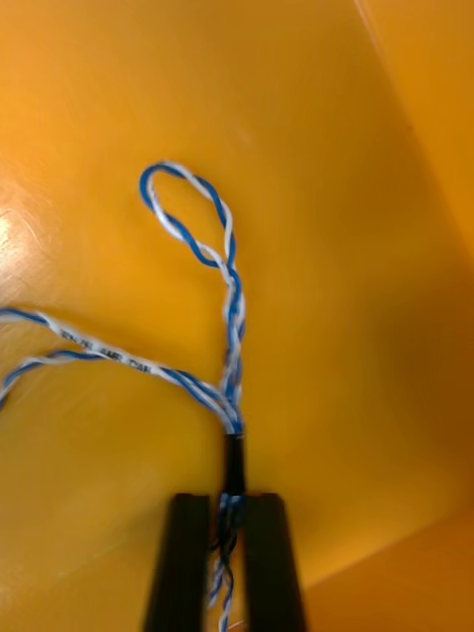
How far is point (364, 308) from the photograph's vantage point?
0.277 feet

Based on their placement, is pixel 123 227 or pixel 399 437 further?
pixel 399 437

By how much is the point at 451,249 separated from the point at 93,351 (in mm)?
79

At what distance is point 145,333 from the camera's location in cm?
8.2

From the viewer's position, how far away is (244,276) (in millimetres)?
80

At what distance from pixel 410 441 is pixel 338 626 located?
0.180 ft

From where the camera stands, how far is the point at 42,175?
0.07 metres

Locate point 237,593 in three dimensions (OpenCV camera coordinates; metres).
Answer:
(0.003, 0.078, 0.108)

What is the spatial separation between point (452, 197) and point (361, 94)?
28 millimetres

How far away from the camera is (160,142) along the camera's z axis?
0.230ft

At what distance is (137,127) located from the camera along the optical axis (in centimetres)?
6.9

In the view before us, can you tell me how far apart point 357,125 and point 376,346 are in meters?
0.05

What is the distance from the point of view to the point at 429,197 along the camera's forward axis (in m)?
0.08

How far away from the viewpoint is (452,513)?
0.11 m

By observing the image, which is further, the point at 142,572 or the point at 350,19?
the point at 142,572

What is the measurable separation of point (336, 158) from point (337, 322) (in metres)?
0.03

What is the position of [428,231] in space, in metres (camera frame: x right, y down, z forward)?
(0.041, -0.017, 0.080)

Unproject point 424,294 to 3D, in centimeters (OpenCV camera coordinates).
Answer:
(4.3, -0.5, 8.5)

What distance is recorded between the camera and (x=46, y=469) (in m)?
0.09

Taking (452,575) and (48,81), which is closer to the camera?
(48,81)
